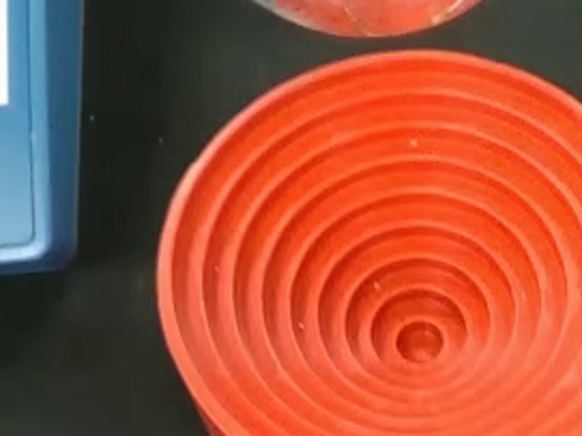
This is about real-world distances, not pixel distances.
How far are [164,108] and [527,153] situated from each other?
10.8 centimetres

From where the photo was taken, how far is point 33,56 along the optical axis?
29.5 centimetres

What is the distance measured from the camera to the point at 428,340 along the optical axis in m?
0.28

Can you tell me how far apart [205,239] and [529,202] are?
65 millimetres

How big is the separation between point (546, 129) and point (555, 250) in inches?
0.95

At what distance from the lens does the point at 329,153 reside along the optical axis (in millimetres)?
268

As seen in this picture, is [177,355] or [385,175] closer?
[177,355]

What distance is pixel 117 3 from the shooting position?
13.92 inches

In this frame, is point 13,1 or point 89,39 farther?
point 89,39

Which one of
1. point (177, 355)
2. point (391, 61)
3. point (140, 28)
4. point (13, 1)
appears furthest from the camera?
point (140, 28)

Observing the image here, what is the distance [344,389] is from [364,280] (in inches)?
1.06

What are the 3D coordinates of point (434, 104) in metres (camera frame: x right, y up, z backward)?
(0.030, 0.023, -0.268)

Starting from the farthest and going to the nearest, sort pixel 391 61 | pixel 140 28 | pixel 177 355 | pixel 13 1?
1. pixel 140 28
2. pixel 13 1
3. pixel 391 61
4. pixel 177 355

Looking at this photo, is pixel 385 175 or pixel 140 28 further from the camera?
pixel 140 28

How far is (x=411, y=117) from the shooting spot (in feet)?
0.88

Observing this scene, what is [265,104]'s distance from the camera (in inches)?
10.42

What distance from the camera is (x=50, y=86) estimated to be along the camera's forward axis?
295mm

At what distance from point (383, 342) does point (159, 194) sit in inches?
2.95

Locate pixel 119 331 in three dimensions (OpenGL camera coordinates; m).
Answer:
(-0.039, -0.026, -0.302)

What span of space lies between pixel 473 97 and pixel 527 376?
2.26 inches

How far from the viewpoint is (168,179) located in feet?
1.06

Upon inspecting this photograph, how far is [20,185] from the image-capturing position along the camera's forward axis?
11.39 inches

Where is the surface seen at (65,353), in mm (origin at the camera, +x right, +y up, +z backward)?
(-51, -30, -301)
